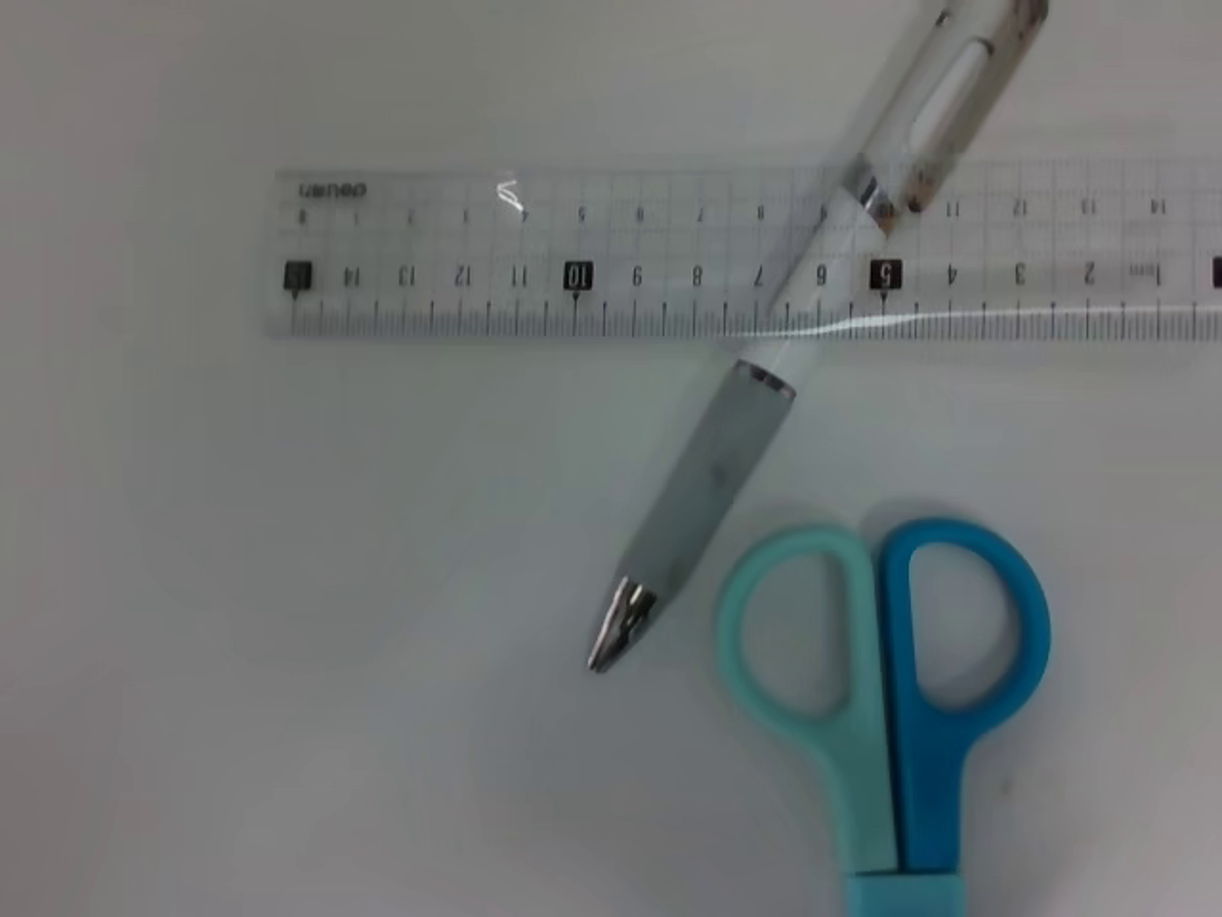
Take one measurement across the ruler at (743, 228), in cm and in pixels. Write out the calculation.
Actual size ~ 2.9 cm
Edge pixels: (743, 170), (743, 335)
Size in pixels = 335 - 170 = 165 px
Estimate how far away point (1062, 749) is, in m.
0.19
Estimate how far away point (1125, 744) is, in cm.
18.5
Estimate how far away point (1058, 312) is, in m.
0.18
